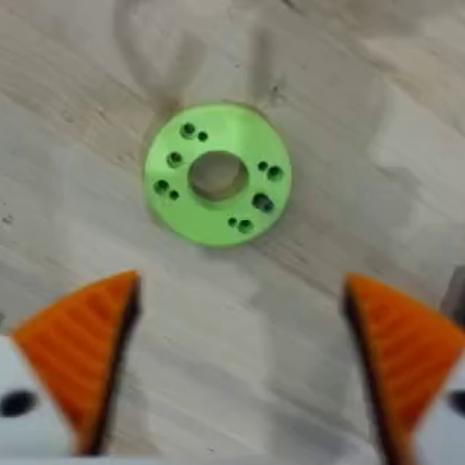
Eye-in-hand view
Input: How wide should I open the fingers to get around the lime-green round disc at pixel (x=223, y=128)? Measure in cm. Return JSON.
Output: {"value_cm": 8.9}
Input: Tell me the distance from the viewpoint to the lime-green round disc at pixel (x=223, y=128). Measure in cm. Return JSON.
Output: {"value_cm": 31.0}
